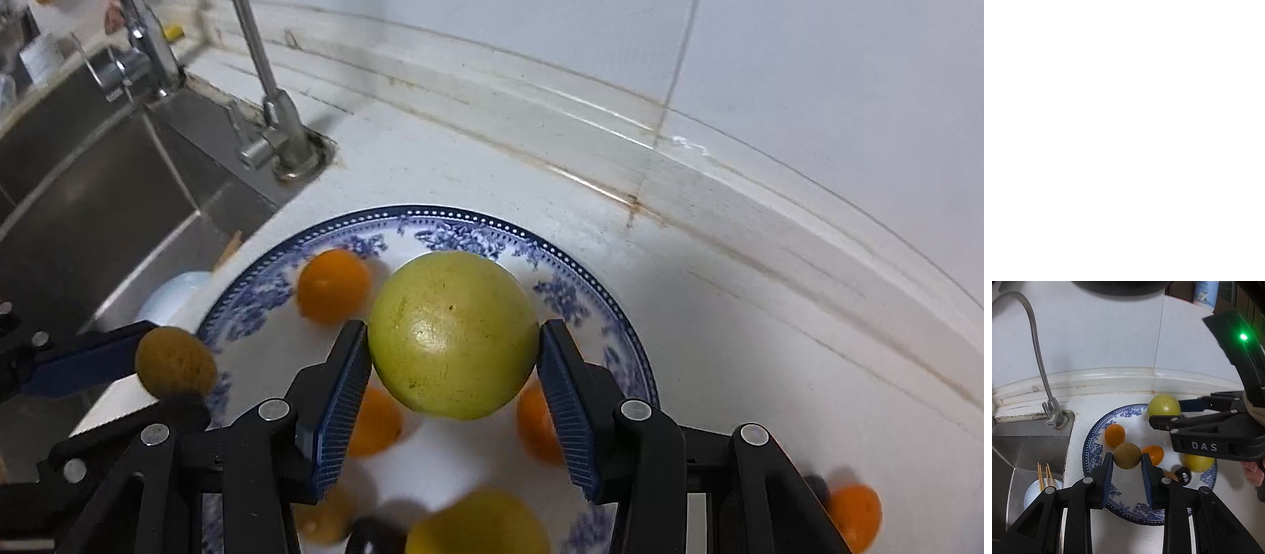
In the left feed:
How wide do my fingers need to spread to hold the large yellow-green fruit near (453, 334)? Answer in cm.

4.6 centimetres

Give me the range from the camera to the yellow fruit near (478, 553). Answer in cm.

9.6 centimetres

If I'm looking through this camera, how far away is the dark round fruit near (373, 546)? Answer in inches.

4.5 inches

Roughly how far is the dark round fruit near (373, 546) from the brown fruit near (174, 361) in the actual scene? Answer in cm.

9.3 centimetres

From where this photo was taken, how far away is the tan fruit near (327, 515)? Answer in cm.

12.0 centimetres

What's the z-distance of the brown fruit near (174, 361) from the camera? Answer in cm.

10.4 centimetres

